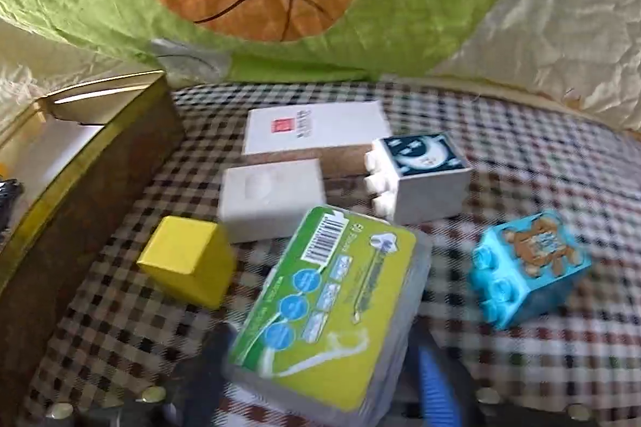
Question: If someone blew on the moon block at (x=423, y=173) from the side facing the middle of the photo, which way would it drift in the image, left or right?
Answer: right

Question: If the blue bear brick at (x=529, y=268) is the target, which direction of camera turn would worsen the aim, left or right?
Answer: left

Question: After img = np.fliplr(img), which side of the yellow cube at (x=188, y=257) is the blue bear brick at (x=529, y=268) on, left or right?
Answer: left

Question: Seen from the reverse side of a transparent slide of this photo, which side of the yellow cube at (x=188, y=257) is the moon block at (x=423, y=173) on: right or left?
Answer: left

